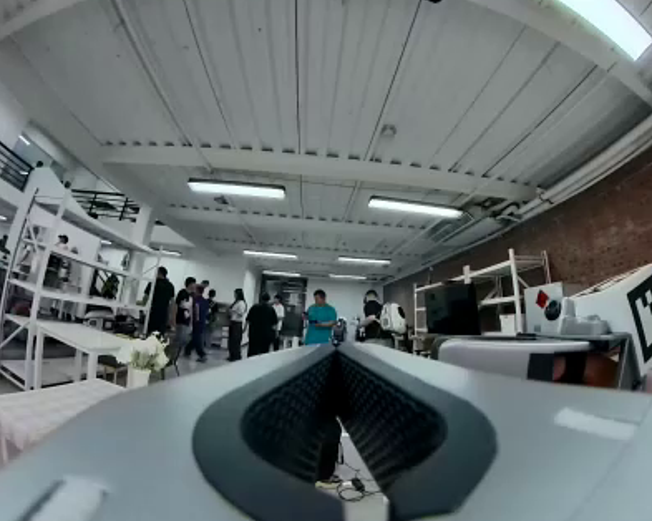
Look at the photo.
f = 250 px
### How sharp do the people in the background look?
Somewhat soft and blurry

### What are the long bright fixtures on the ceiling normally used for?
They are used to light the room.

### How far off is the flowers seen at [148, 354] from whoever took this picture? Round it.
Looking through the camera, the flowers seen at [148, 354] are about 0.8 m away.

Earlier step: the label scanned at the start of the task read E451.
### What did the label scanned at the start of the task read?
E451

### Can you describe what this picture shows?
A wide-angle view past dark gripper jaws into a busy white-ceilinged workshop, with people standing in the background, shelving on both sides and a brick wall on the right.

### how far away is point [332, 2] from the camera in this shot
Round it.
In this image, the depth of point [332, 2] is roughly 1.0 m.

